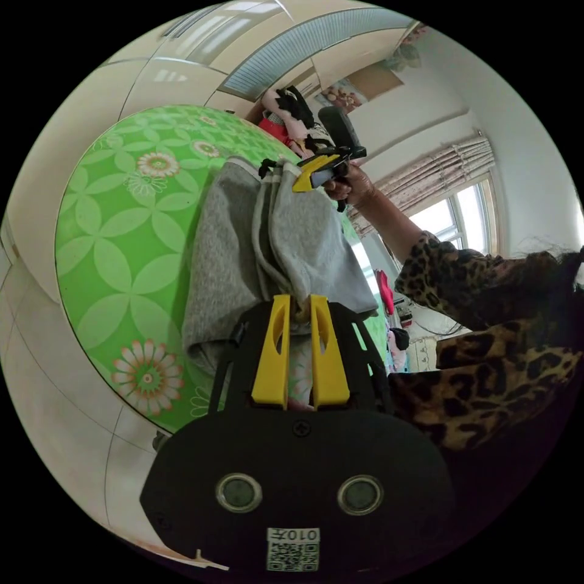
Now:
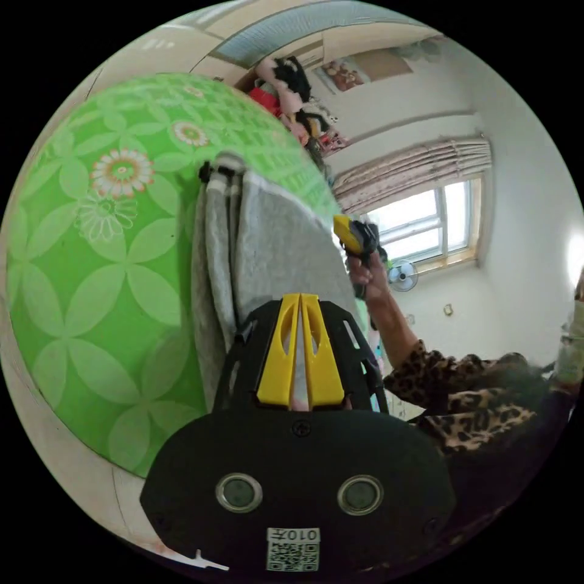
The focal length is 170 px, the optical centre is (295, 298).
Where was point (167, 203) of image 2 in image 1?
[188, 185]
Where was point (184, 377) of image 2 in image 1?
[171, 288]
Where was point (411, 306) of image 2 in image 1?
[438, 323]
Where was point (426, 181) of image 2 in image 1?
[437, 191]
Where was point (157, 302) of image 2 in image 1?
[169, 235]
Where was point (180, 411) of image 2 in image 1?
[157, 314]
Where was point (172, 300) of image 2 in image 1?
[179, 236]
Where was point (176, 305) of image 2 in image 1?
[182, 240]
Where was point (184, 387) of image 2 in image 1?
[168, 295]
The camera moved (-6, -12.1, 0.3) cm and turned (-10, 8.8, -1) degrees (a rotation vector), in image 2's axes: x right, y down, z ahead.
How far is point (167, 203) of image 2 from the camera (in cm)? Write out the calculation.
Same point in image 1: (188, 185)
Lens distortion: too large to triangulate
Depth by eye ≈ 15.2 cm
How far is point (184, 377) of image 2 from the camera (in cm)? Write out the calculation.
Same point in image 1: (171, 288)
Lens distortion: too large to triangulate
Depth by eye ≈ 13.9 cm
